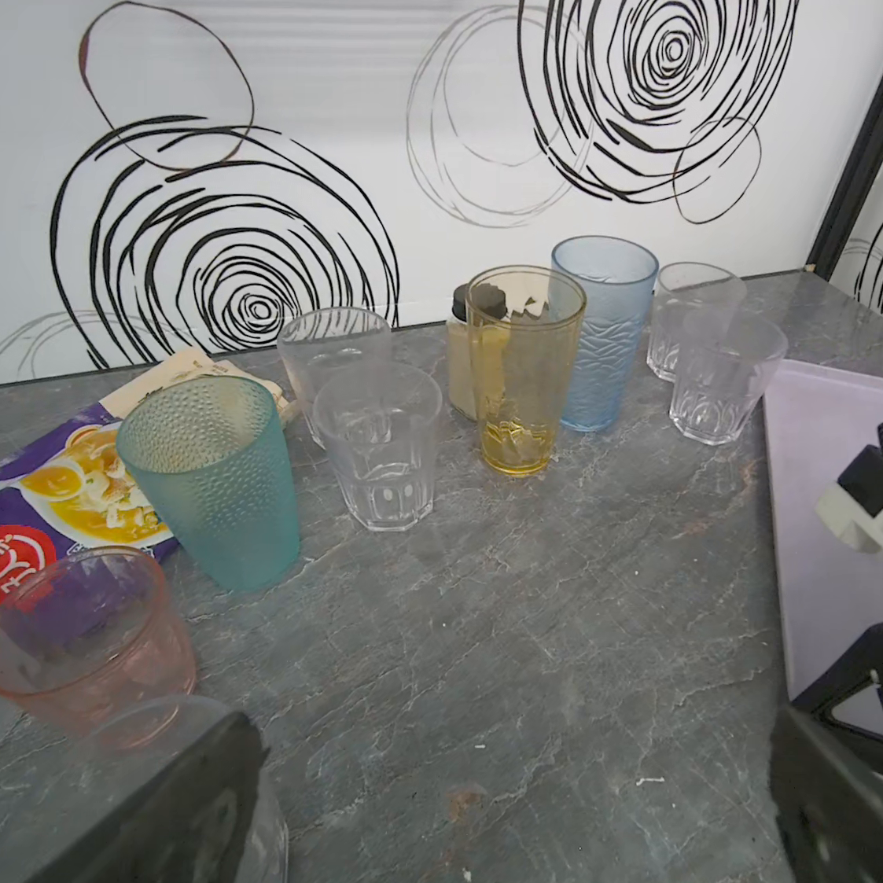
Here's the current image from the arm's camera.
Report the distance the blue tumbler @ column 225, row 411 lies ahead of the fingertips along the gripper's heading. In cm, please. Digits only.
Answer:
23.7
The blue tumbler @ column 225, row 411 sits on which side of the fingers, left or right?
Answer:
left
